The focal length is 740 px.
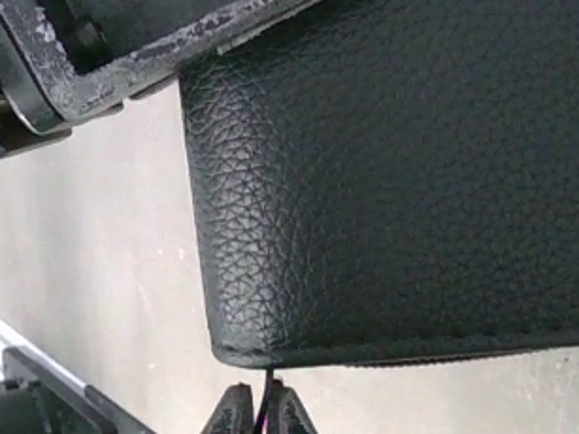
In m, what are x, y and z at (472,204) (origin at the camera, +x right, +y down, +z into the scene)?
(0.031, -0.002, 0.128)

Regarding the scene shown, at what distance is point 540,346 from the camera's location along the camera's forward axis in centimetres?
12.9

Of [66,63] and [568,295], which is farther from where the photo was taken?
[568,295]

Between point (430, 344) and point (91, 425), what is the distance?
0.34 m

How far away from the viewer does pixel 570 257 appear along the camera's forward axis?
12.7 cm

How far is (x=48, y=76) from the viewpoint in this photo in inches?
3.99

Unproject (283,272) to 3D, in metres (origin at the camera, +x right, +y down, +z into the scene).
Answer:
(-0.001, 0.010, 0.131)

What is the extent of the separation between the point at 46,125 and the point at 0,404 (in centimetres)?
41.8

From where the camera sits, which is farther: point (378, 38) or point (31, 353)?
point (31, 353)

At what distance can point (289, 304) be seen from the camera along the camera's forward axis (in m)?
0.13

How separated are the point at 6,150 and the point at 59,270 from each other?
14.60 inches

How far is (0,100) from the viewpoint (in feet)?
0.35

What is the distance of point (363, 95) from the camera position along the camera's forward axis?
127 mm

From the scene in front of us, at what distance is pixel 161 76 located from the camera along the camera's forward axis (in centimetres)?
10.8

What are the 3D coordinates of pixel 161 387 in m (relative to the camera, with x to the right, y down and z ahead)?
(-0.065, 0.086, 0.365)

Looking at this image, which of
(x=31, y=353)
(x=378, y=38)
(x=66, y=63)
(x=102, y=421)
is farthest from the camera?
(x=31, y=353)

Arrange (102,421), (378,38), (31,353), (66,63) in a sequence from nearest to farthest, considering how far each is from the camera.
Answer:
(66,63) → (378,38) → (102,421) → (31,353)

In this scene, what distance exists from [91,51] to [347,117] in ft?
0.14

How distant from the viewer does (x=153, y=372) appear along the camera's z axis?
37.1 centimetres

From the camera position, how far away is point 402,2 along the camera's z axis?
0.13 meters

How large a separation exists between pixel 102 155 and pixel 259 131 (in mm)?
279

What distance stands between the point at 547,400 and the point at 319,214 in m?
0.09

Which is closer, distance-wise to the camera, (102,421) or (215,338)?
(215,338)
